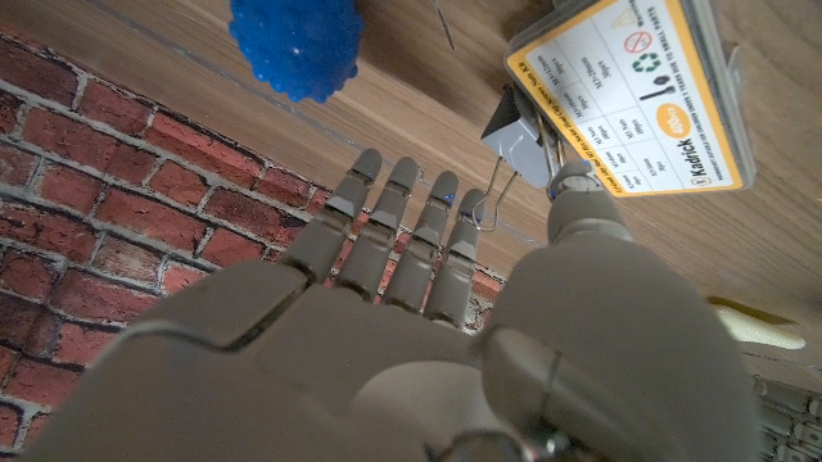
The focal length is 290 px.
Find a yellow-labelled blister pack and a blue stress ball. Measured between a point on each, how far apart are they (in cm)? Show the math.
Yellow-labelled blister pack: pixel (638, 87), depth ≈ 12.1 cm
Blue stress ball: pixel (298, 46), depth ≈ 12.7 cm
Gap in the image plane ≈ 14.8 cm
Depth gap = 12.7 − 12.1 = 0.6 cm
Distance = √(gap in the image plane² + depth gap²) = √(14.8² + 0.6²) = 14.8 cm
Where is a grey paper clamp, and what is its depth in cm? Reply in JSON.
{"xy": [516, 135], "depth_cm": 14.6}
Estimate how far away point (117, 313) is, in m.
0.46
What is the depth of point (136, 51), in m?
0.32
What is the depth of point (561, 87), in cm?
13.5
